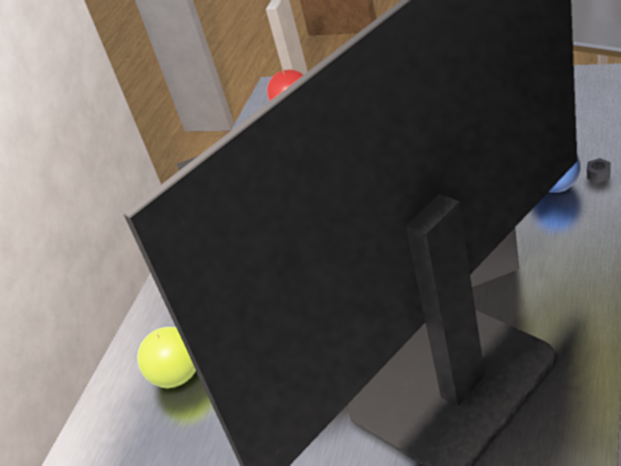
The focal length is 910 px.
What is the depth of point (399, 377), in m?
1.101
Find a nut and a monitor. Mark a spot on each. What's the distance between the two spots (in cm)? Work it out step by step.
Nut: at (599, 170), depth ~ 129.3 cm
Monitor: at (372, 234), depth ~ 85.9 cm
Difference across the image ~ 36.5 cm
Depth difference = 129.3 - 85.9 = 43.4 cm
Total distance = sqrt(difference across the image**2 + depth difference**2) = sqrt(36.5**2 + 43.4**2) = 56.7 cm
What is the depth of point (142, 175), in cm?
195.9
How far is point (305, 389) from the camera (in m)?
0.861
